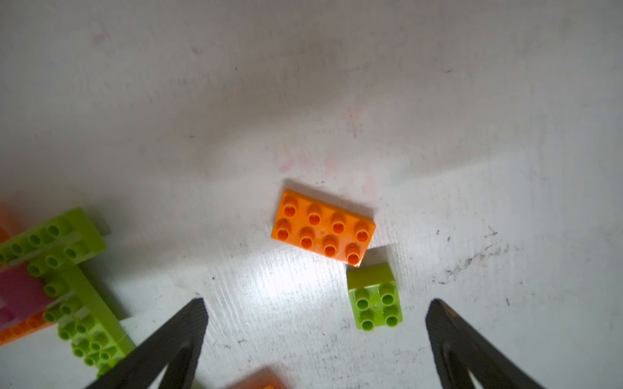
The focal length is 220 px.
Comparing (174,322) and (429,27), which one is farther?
(429,27)

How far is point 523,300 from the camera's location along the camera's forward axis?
0.557 ft

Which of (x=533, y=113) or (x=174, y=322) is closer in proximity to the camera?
(x=174, y=322)

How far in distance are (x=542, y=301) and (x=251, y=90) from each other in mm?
261

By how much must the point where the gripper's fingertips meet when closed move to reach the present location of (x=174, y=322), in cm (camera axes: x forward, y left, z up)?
(-1.4, 5.3, 0.5)

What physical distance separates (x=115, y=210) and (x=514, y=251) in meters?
0.30

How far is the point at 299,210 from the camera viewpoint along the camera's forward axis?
146 millimetres

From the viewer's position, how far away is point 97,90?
0.465 ft

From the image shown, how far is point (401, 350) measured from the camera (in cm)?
18.4

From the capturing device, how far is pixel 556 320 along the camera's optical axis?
173mm

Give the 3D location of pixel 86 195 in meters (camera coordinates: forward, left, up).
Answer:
(0.159, 0.166, -0.002)

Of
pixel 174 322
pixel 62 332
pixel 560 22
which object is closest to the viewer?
pixel 174 322

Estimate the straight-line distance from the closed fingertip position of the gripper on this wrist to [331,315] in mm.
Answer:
94

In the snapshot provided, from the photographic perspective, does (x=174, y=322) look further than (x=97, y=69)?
No

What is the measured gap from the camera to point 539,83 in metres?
0.14

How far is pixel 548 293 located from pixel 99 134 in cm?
34.6

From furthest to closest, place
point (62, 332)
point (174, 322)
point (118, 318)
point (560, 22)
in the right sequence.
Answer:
point (118, 318), point (62, 332), point (560, 22), point (174, 322)

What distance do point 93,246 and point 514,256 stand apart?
0.30m

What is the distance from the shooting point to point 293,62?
135 millimetres

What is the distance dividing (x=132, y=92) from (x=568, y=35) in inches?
10.65

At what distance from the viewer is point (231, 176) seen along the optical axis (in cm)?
15.3

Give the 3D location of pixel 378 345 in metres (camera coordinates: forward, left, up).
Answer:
(0.184, -0.055, -0.121)

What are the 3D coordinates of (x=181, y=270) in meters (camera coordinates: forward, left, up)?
(0.171, 0.104, -0.057)

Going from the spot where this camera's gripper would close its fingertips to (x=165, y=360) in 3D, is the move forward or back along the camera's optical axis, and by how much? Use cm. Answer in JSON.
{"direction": "back", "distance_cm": 2.2}

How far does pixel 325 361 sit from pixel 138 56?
253mm

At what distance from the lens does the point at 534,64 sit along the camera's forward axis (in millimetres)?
132

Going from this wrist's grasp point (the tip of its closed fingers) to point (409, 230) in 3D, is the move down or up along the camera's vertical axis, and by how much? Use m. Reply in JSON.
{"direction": "up", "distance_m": 0.024}
